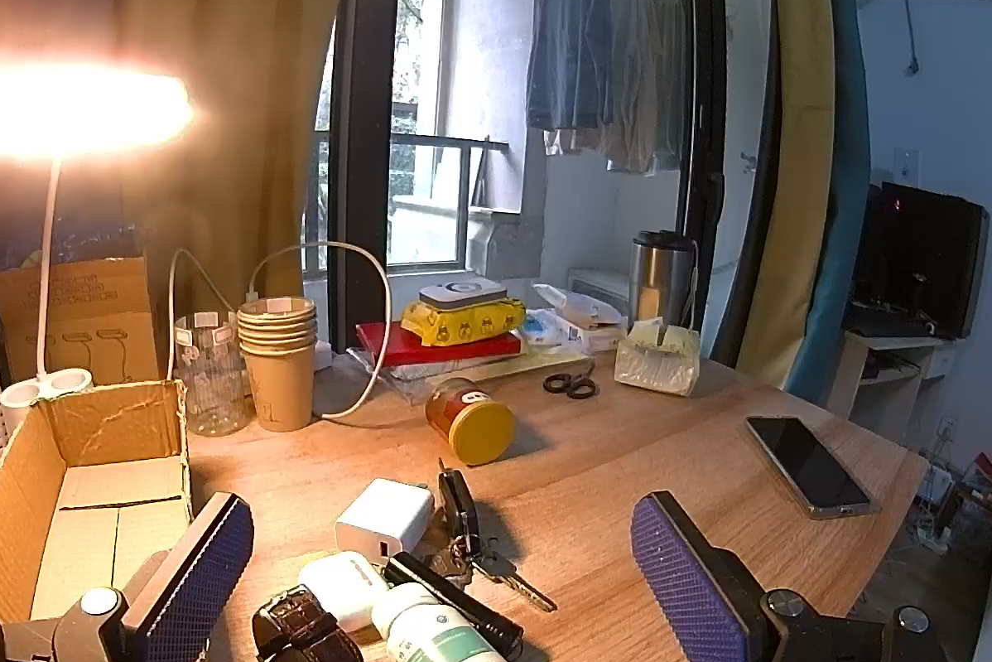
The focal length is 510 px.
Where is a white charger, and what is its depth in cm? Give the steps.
Location: (383, 519)
Endpoints: (351, 504), (423, 535)
Size in the image = √((423 - 351)² + (535 - 504)²) = 78 px
Actual size ≈ 5.0 cm
Depth = focal length · actual size / size in the image = 510 · 5.0 / 78 = 32.7 cm
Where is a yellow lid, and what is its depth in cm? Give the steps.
Location: (470, 419)
Endpoints: (457, 456), (506, 406)
Size in the image = √((506 - 457)² + (456 - 406)²) = 70 px
Actual size ≈ 5.5 cm
Depth = focal length · actual size / size in the image = 510 · 5.5 / 70 = 40.1 cm
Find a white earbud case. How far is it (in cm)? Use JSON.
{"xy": [342, 585], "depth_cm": 25.4}
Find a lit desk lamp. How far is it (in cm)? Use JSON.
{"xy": [65, 108], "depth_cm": 21.2}
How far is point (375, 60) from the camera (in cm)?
61.8
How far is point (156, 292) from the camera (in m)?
0.406
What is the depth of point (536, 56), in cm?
166.2
